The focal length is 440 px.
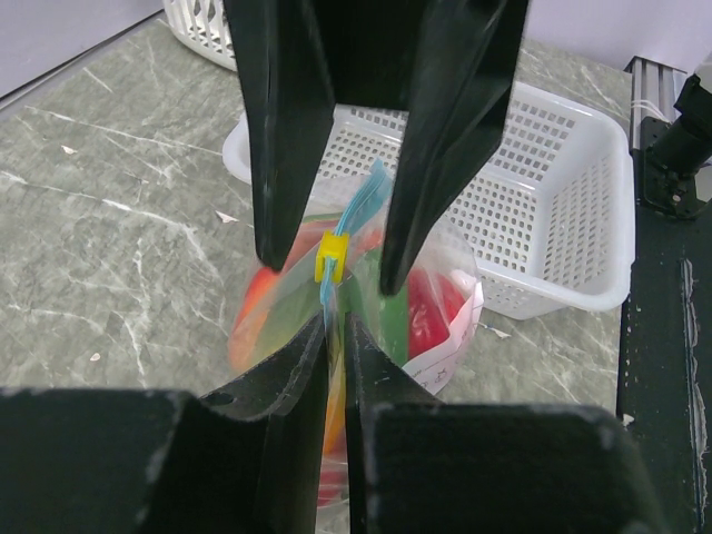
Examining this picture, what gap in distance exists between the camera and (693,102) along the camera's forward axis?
0.51 meters

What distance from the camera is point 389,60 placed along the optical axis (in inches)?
6.04

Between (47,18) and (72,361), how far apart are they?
454 mm

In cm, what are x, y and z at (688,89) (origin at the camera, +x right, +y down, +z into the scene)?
(39.2, -21.2, 50.7)

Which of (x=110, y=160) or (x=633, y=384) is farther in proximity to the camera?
(x=110, y=160)

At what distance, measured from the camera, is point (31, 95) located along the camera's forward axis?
1.672ft

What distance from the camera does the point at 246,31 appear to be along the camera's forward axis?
11.9 cm

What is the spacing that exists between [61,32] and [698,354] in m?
0.83

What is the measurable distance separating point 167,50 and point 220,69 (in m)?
0.08

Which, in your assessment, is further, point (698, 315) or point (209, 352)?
point (698, 315)

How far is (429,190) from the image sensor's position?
4.86 inches

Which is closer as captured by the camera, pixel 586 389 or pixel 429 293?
pixel 429 293

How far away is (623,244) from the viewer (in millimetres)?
360

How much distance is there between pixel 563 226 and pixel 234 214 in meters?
0.35

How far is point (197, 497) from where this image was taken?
42 mm

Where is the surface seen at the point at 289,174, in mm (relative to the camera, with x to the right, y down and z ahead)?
(-20, -30, 138)

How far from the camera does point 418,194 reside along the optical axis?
11.8 cm

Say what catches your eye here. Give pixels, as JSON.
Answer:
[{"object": "yellow slider", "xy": [330, 255]}]
